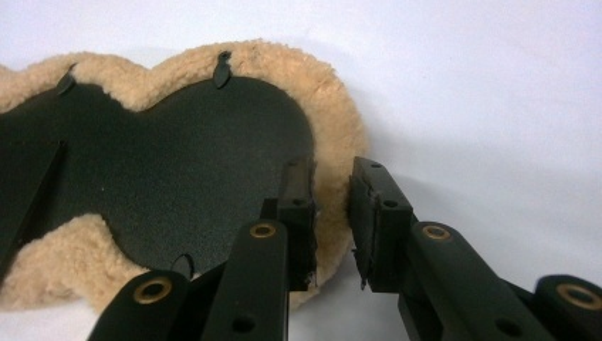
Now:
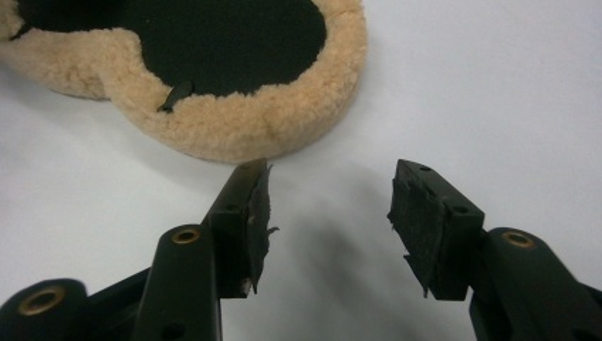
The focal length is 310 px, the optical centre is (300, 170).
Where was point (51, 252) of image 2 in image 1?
out of view
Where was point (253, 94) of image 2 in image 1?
hidden
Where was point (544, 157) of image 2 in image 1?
out of view
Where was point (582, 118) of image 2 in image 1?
out of view
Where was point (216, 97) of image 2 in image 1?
hidden
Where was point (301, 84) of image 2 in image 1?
hidden
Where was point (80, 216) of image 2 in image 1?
out of view
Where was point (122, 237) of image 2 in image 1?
out of view
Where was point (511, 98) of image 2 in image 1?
[550, 182]
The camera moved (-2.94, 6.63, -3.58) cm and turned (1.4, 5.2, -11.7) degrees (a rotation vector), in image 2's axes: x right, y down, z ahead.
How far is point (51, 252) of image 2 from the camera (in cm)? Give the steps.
Match in image 1: out of view, so can't triangulate
Depth by eye ≈ 12.5 cm
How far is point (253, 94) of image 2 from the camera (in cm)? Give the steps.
Match in image 1: hidden, so can't triangulate
Depth by eye ≈ 12.8 cm
